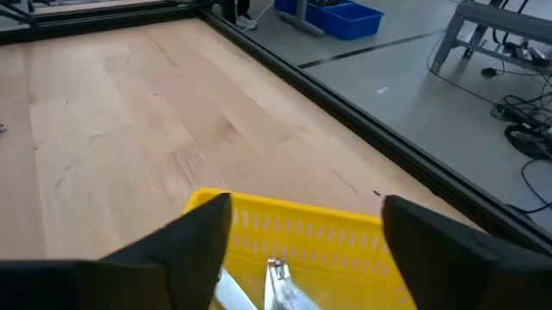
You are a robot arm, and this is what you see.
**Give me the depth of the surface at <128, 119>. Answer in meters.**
0.320m

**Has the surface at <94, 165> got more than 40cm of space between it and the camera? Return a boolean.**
False

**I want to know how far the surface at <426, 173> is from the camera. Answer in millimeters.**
268mm

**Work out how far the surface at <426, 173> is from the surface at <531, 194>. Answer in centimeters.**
163.9cm

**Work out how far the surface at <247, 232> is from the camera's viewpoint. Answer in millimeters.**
188mm

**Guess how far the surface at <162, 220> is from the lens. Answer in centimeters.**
22.6cm

